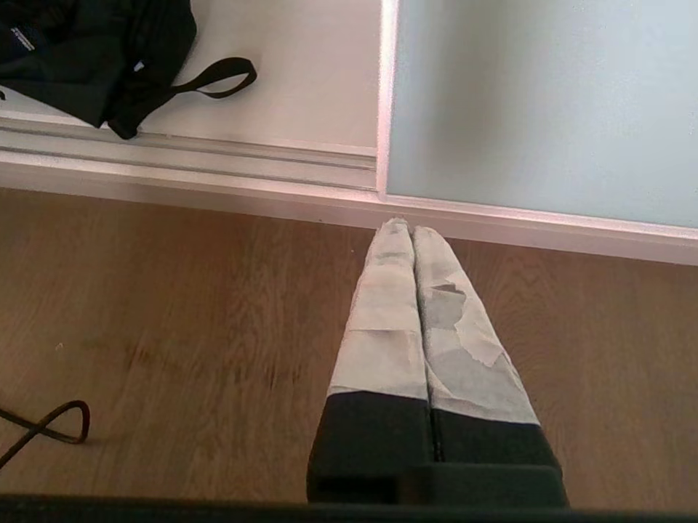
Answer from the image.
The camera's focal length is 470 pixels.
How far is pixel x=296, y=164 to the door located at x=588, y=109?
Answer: ~43.1 cm
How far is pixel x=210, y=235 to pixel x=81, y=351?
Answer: ~25.8 cm
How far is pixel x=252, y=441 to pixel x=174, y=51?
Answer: ~66.4 cm
